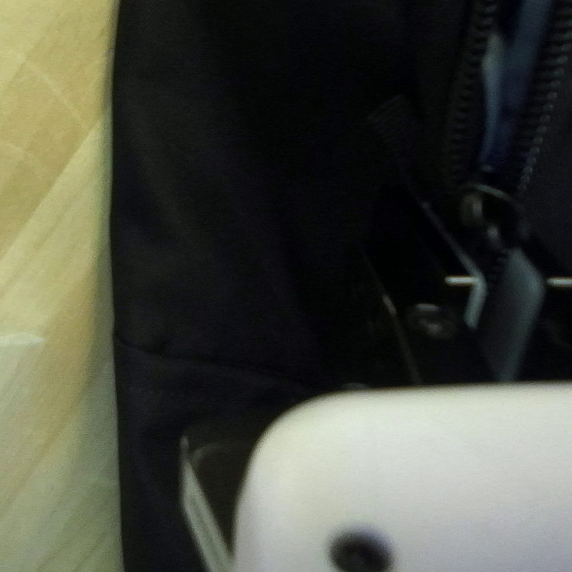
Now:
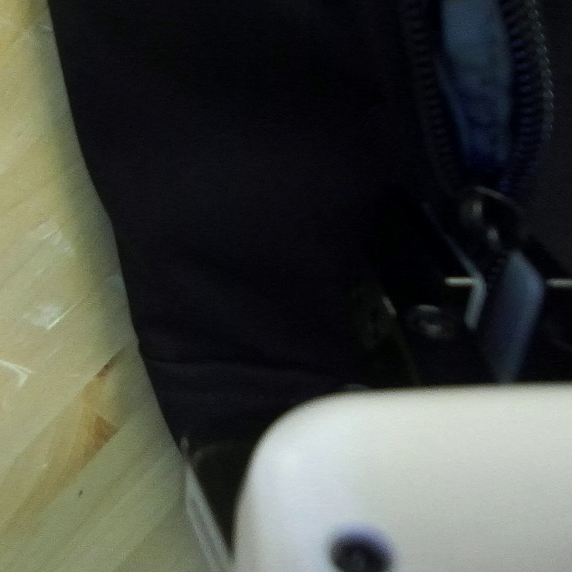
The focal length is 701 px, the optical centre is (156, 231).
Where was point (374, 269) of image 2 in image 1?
on the gripper
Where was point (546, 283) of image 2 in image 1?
on the gripper
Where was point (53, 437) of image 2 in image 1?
hidden
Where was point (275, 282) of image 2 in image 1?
hidden
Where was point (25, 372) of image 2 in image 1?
hidden
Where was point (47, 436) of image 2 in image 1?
hidden
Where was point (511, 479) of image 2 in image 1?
on the gripper
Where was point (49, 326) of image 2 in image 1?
hidden
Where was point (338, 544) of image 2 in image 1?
on the gripper
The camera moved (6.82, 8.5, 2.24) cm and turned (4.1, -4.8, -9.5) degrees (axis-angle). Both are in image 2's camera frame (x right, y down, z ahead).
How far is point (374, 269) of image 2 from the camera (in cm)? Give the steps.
Same point in image 1: it moves with the camera, so can't triangulate
Estimated depth ≈ 15.1 cm
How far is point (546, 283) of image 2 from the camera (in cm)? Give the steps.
Same point in image 1: it moves with the camera, so can't triangulate
Estimated depth ≈ 14.0 cm
